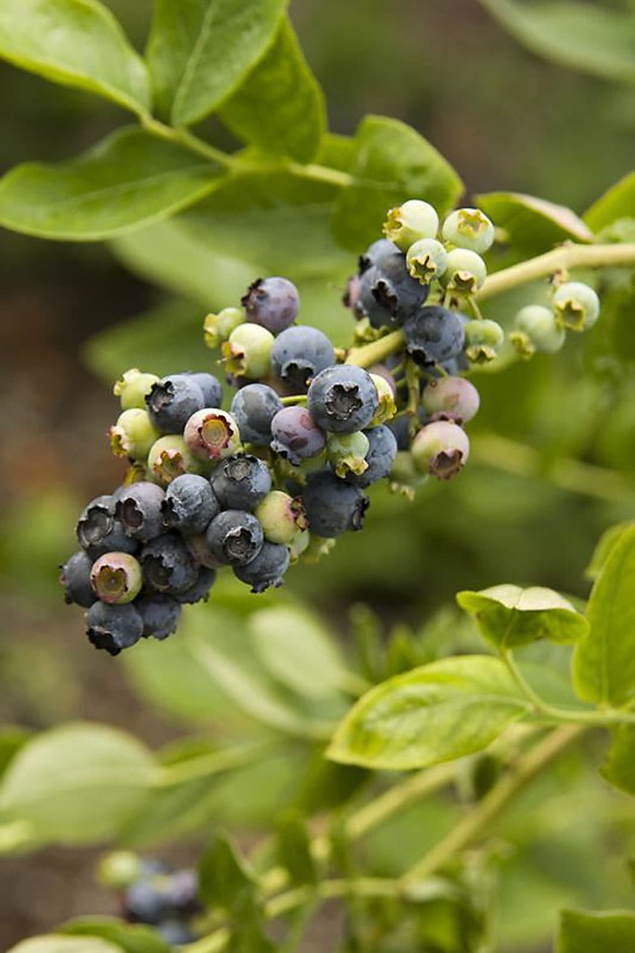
Operator: Measure the width of the cluster of blueberries at [293, 428] from the image. Roughly is fine. Reply in plain English.
Robot: For the cluster of blueberries at [293, 428], the width is 5 cm.
Operator: Give me a length estimate for the green leaf at [430, 715]. Roughly is fine. Reply in plain English.
Robot: The estimate for the length of the green leaf at [430, 715] is 5 cm.
Operator: How far should the jaws open to grab the green leaf at [430, 715]? Roughly is fine. Reply in plain English.
Robot: The real-world width of the green leaf at [430, 715] is close to 2 cm.
Operator: 3 cm of clearance, enough for the unripe green berry at [441, 449]?
Robot: Yes.
Operator: The green leaf at [430, 715] and the cluster of blueberries at [293, 428]: which one is nearer to the camera? Reply in plain English.
Robot: Looking at the green leaf at [430, 715] and the cluster of blueberries at [293, 428], the camera sits closer to the cluster of blueberries.
Operator: In the real world, how long is the cluster of blueberries at [293, 428]? Roughly is fine. Reply in plain English.
Robot: The estimated length of the cluster of blueberries at [293, 428] is 12 cm.
